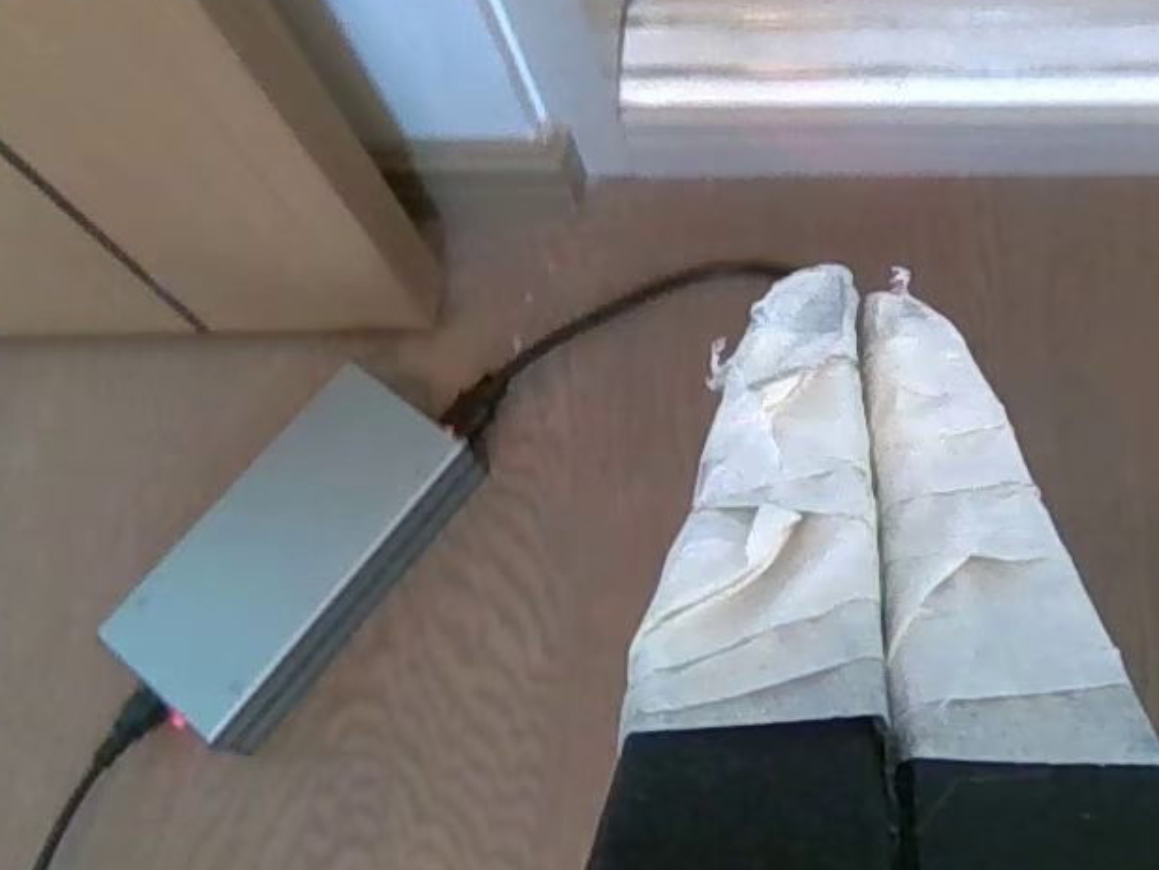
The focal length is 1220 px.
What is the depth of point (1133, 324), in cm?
79.2
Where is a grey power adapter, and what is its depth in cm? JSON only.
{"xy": [282, 568], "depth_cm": 71.3}
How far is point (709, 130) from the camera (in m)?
0.83
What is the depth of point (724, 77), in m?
0.81
